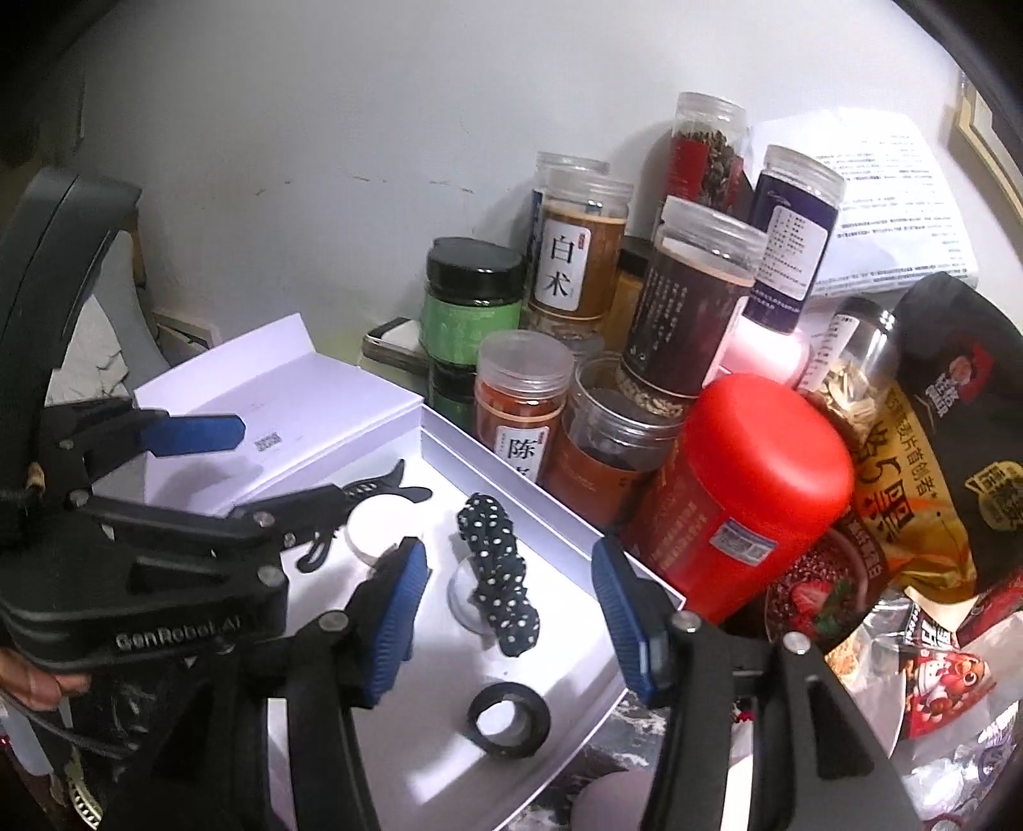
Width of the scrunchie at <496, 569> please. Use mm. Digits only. 25
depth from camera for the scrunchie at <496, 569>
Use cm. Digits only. 19.0
